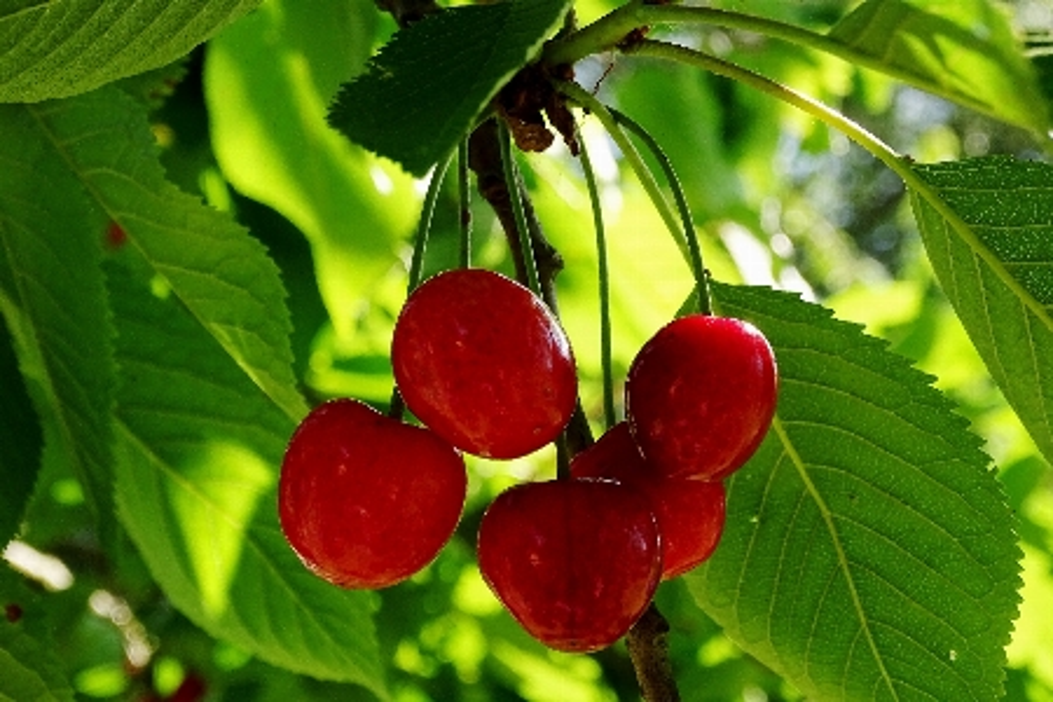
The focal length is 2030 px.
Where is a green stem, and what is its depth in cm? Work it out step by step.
Pixel: (602, 284)
Edge pixels: (579, 132), (611, 424)
Size in pixels = √((611 − 579)² + (424 − 132)²) = 294 px
Actual size ≈ 4.0 cm
Distance = focal length × actual size ÷ size in pixels = 2030 × 4.0 ÷ 294 = 27.6 cm
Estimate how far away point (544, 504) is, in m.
0.25
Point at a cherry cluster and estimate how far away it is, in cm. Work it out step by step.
Pixel: (518, 410)
Edge pixels: (279, 485), (761, 438)
Size in pixels = √((761 − 279)² + (485 − 438)²) = 484 px
Actual size ≈ 5.9 cm
Distance = focal length × actual size ÷ size in pixels = 2030 × 5.9 ÷ 484 = 24.7 cm
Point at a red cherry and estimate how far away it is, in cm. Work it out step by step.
Pixel: (368, 494)
Edge pixels: (286, 455), (450, 534)
Size in pixels = √((450 − 286)² + (534 − 455)²) = 182 px
Actual size ≈ 2.2 cm
Distance = focal length × actual size ÷ size in pixels = 2030 × 2.2 ÷ 182 = 24.5 cm
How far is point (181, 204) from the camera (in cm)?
29.2
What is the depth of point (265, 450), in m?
0.32
